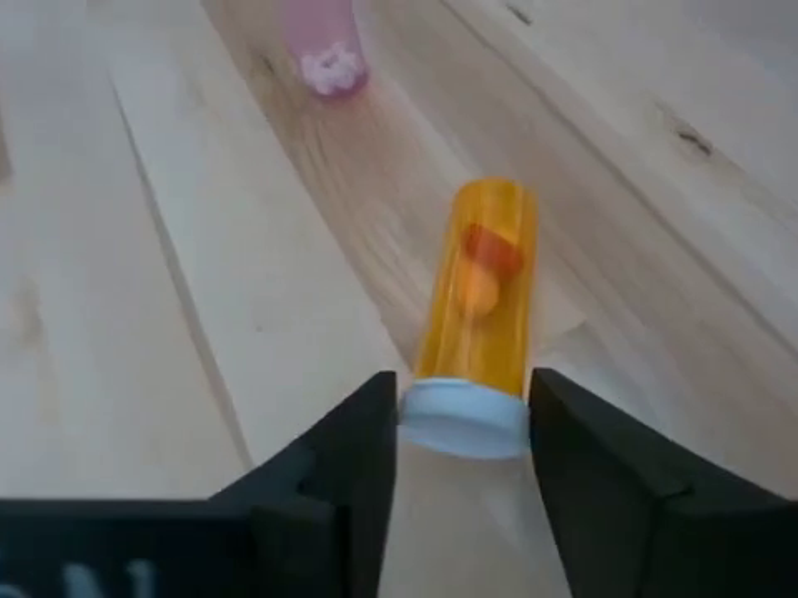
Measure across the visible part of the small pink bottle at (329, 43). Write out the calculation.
True size ≈ 2.1 cm
Edge pixels: (292, 53), (358, 37)
Apparent size = sqrt((358 - 292)^2 + (53 - 37)^2) = 68 px
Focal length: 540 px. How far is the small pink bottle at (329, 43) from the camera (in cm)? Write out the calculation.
Depth = focal length * true size / apparent size = 540 * 2.1 / 68 = 16.7 cm
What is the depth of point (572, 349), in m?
0.127
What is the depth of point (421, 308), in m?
0.138
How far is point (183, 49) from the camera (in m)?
0.203
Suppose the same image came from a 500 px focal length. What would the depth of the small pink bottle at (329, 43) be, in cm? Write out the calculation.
Depth = focal length * true size / apparent size = 500 * 2.1 / 68 = 15.4 cm
